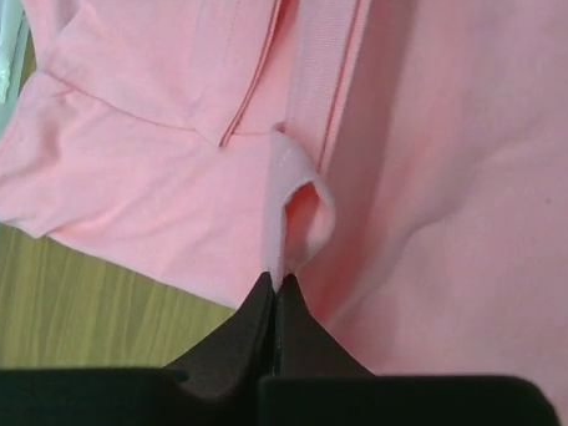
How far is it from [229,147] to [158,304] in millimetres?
96

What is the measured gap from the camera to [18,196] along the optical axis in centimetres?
28.9

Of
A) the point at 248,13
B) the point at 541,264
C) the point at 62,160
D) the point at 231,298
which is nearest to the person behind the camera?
the point at 541,264

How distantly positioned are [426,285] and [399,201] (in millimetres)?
34

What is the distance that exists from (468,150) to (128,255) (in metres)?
0.188

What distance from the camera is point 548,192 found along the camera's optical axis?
16.5 centimetres

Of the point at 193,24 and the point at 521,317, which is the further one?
the point at 193,24

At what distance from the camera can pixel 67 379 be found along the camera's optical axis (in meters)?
0.033

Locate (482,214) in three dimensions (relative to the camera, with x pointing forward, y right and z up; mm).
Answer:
(174, 72, -1)

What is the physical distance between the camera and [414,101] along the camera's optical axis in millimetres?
179

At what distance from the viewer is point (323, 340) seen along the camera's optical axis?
0.298ft

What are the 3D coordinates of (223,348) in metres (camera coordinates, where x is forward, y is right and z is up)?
(0.088, -0.011, -0.024)

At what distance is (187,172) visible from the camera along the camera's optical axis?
25.1 centimetres

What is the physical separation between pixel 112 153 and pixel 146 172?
27mm

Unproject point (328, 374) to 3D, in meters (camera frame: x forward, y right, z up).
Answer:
(0.075, 0.007, -0.025)

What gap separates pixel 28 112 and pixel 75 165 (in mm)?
38

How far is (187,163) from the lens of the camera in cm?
25.1

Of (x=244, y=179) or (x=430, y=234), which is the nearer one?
(x=430, y=234)

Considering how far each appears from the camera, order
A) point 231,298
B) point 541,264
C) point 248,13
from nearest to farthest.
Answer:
point 541,264, point 248,13, point 231,298

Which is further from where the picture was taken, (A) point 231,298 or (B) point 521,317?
(A) point 231,298

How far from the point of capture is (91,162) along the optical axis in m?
0.284

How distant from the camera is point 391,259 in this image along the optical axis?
0.187 m

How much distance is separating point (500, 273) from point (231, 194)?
126 mm
